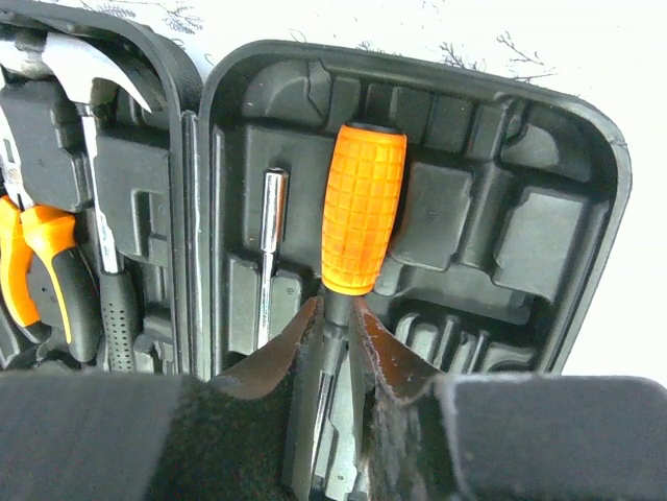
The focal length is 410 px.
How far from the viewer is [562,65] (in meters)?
0.138

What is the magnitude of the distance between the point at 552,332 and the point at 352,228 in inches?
3.24

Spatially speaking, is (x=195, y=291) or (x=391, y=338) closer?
(x=391, y=338)

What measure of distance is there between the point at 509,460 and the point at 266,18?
170 mm

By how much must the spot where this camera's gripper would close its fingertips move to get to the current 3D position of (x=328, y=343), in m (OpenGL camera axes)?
(-0.003, -0.019, -0.026)

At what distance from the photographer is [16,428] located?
0.031 m

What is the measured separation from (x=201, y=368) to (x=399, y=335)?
9.9cm

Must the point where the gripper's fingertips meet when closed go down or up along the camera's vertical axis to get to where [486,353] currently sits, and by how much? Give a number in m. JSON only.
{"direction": "down", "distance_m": 0.021}

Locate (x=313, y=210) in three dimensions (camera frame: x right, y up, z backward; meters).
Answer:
(-0.010, 0.018, -0.168)

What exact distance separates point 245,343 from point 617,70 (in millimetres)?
183

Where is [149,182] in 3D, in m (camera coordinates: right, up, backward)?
(-0.078, 0.030, -0.169)

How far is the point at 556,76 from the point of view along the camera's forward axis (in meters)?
0.139

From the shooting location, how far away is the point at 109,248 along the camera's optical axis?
199 millimetres

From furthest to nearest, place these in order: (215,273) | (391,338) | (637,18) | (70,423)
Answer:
(215,273)
(637,18)
(391,338)
(70,423)

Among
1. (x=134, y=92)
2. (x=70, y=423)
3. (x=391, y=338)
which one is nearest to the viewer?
(x=70, y=423)

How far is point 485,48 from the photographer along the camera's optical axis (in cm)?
14.1

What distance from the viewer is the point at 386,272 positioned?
0.170m

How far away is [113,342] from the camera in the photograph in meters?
0.222

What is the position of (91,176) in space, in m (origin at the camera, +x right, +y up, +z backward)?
(-0.111, 0.035, -0.183)

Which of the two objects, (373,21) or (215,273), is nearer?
(373,21)

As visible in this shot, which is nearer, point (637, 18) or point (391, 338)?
point (391, 338)

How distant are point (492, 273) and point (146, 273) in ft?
0.558

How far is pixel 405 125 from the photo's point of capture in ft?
0.503

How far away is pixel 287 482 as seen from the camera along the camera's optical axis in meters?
0.069

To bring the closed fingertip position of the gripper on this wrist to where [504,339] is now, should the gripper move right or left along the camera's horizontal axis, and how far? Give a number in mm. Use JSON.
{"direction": "right", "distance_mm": 68}

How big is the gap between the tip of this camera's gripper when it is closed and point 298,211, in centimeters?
4.5

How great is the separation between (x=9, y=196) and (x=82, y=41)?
3.87 inches
